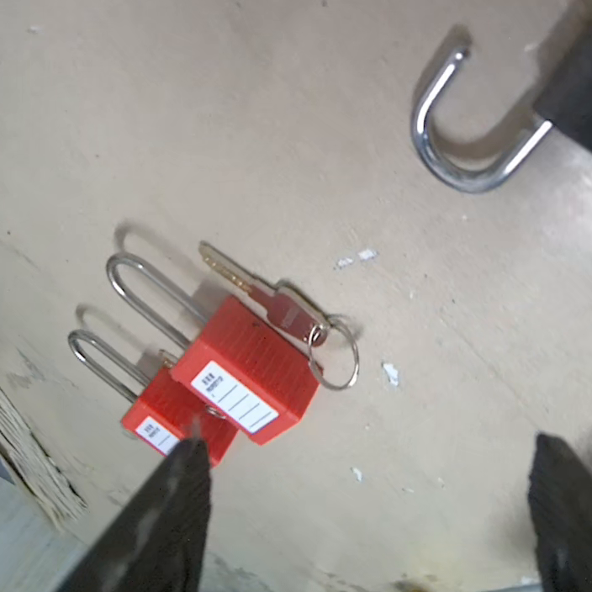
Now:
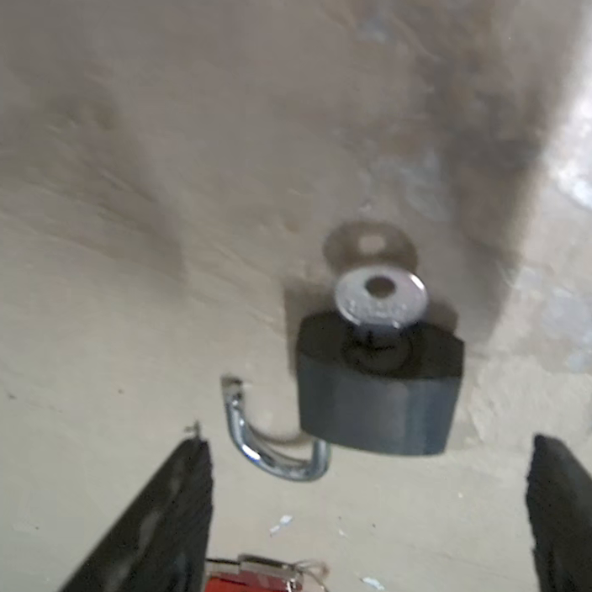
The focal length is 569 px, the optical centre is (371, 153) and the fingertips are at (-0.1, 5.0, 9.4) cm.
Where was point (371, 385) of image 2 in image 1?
out of view
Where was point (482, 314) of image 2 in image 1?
out of view
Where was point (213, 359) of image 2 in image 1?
out of view
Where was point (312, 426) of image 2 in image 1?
[562, 103]
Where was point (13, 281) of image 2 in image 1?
out of view
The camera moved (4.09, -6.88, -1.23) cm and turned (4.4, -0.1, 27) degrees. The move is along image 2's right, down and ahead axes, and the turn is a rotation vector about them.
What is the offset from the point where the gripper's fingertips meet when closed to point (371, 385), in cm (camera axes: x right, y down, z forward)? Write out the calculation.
In image 1: out of view, so can't triangulate
Estimated depth: about 10.4 cm
Right of the camera: about 0.0 cm
Down from the camera: about 4.0 cm
Offset = (right, down, depth) - fingertips = (0.0, 4.0, 10.4) - (-0.1, 5.0, 9.4) = (0.1, -1.0, 1.0) cm
Between the fingers? maybe
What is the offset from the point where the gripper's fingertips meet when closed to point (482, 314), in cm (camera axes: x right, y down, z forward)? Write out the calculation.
In image 1: out of view, so can't triangulate
Estimated depth: about 10.9 cm
Right of the camera: about 2.1 cm
Down from the camera: about 2.9 cm
Offset = (right, down, depth) - fingertips = (2.1, 2.9, 10.9) - (-0.1, 5.0, 9.4) = (2.2, -2.1, 1.5) cm
Between the fingers? no
